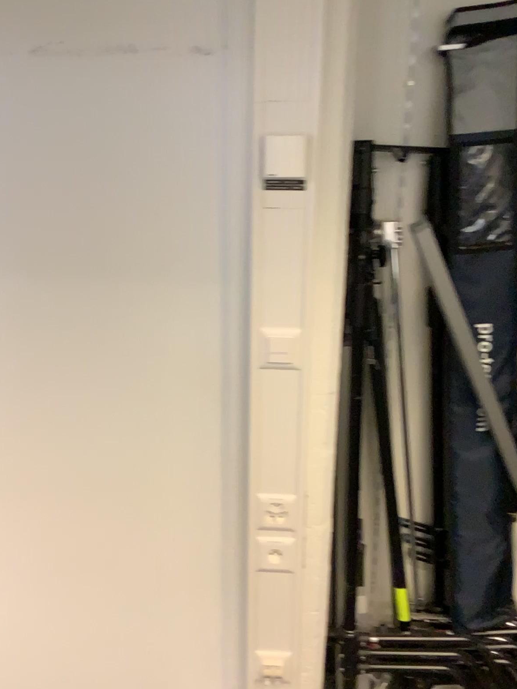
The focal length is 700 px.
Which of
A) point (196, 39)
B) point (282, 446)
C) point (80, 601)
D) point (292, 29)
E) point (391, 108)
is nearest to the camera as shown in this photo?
point (292, 29)

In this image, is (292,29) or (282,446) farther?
(282,446)

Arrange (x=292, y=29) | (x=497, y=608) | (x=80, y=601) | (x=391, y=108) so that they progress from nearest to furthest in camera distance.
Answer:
(x=292, y=29) → (x=391, y=108) → (x=80, y=601) → (x=497, y=608)

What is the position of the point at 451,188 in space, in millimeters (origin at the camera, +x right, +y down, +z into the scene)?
(441, -357, 1598)

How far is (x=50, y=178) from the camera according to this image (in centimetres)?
145

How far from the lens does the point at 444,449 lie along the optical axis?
1.82 metres

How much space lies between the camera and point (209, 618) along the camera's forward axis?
1.80 meters

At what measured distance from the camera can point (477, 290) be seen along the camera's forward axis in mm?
1638

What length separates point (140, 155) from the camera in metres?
1.42

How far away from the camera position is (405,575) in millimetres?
2058

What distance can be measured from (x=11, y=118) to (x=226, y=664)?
56.1 inches

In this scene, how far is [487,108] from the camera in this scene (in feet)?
4.98

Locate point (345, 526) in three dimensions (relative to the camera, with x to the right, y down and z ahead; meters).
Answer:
(0.22, 0.47, 1.82)

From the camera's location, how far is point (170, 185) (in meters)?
1.44

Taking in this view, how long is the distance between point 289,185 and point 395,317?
0.64 metres

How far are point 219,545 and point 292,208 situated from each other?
858mm

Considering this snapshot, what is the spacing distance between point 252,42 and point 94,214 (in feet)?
1.57

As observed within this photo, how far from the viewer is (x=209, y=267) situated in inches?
58.8

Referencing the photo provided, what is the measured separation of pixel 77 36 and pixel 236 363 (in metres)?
0.74

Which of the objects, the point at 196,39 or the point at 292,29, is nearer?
the point at 292,29

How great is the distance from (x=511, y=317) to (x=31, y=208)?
113 cm

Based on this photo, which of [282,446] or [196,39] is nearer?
[196,39]

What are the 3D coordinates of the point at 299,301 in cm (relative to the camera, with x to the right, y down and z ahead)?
(8, -9, 142)
